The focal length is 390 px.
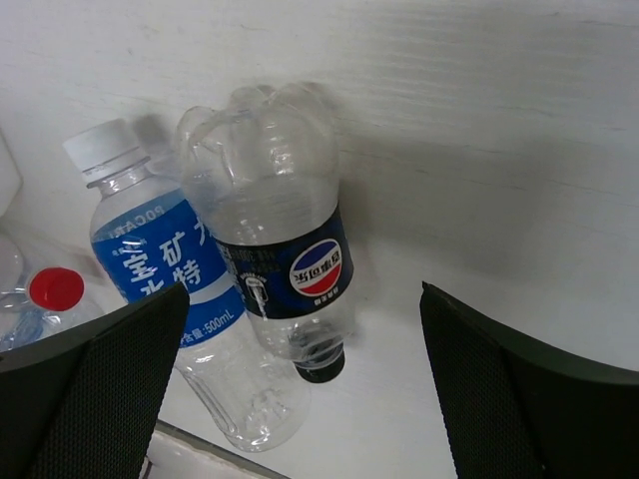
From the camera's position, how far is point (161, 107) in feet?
0.65

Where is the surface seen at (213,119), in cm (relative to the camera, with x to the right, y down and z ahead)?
(-3.9, -4.7, 14.4)

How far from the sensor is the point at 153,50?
18.2cm

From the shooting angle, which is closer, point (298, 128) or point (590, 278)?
point (298, 128)

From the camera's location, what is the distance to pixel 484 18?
0.424 feet

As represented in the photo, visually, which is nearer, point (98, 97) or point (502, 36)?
point (502, 36)

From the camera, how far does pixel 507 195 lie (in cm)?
16.1

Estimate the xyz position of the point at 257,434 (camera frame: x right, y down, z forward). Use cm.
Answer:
(-4.1, 12.4, 25.4)

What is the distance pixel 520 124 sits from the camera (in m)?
0.14

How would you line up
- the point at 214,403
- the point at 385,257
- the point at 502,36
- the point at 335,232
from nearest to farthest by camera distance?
the point at 502,36 < the point at 335,232 < the point at 385,257 < the point at 214,403

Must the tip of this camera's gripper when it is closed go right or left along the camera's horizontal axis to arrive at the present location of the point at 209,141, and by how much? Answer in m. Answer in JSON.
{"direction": "left", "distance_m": 0.034}

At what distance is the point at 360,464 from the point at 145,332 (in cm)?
30.9

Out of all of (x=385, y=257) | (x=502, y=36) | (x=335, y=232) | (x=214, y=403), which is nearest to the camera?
(x=502, y=36)

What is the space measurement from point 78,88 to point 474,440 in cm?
24.7

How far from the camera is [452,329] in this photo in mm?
112

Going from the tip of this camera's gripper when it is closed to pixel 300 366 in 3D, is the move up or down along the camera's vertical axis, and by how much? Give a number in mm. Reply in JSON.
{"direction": "down", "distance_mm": 52}

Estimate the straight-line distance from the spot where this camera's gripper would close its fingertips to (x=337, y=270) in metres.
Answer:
0.03

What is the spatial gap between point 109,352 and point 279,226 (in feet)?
0.24

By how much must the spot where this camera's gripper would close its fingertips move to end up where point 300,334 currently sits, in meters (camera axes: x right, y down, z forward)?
(-0.003, 0.025, 0.033)

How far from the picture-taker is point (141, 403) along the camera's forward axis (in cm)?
11.0

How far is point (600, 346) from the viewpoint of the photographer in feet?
0.61

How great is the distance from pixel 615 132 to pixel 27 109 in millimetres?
303

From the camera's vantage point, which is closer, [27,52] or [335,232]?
[335,232]

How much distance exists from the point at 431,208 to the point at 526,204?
0.04 metres

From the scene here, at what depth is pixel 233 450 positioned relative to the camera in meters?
0.45

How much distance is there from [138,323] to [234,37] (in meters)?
0.12

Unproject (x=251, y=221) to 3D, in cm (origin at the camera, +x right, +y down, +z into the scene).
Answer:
(-2.6, -0.9, 14.8)
